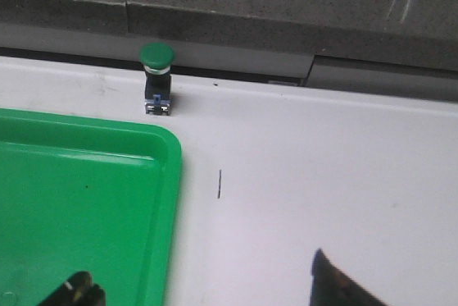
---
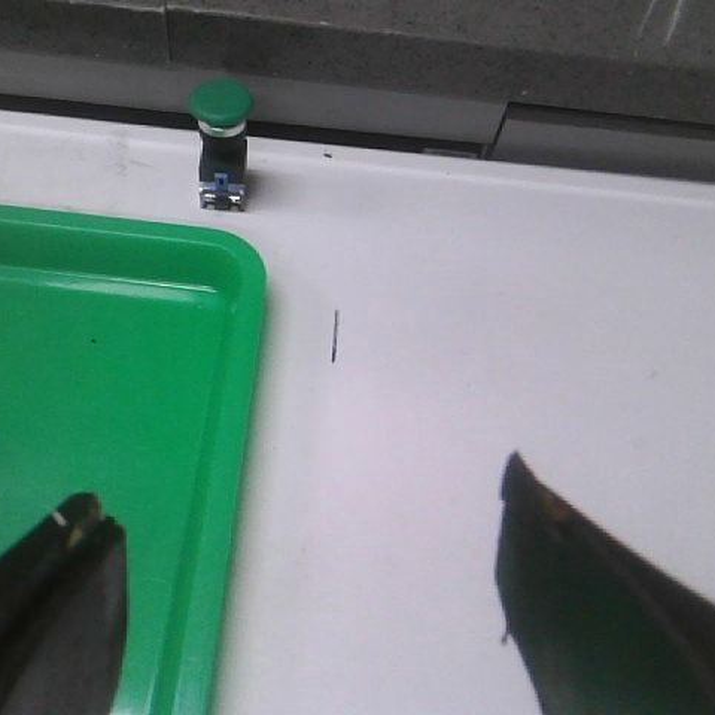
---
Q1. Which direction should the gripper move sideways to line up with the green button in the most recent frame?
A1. left

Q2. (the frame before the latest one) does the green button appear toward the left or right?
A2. left

